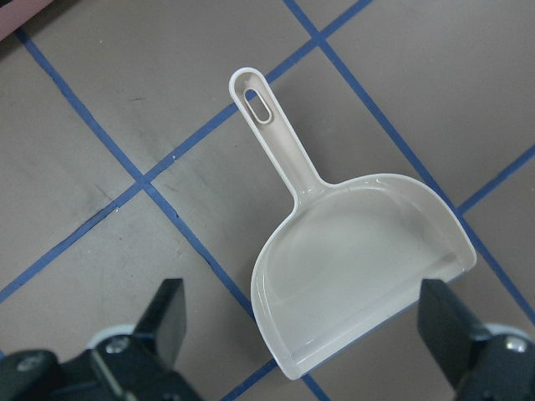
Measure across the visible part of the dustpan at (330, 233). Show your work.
Actual size ~ 30.1 cm
Edges: (231, 78), (385, 319)
Size in the image = sqrt((385 - 231)**2 + (319 - 78)**2) = 286 px
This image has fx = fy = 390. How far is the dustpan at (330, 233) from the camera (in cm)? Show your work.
Depth = focal length * actual size / size in the image = 390 * 30.1 / 286 = 41.0 cm
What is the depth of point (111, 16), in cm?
40.2
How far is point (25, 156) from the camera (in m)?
0.406
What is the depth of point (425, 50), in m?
0.412
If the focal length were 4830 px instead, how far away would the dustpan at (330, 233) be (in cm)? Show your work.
Depth = focal length * actual size / size in the image = 4830 * 30.1 / 286 = 508.3 cm
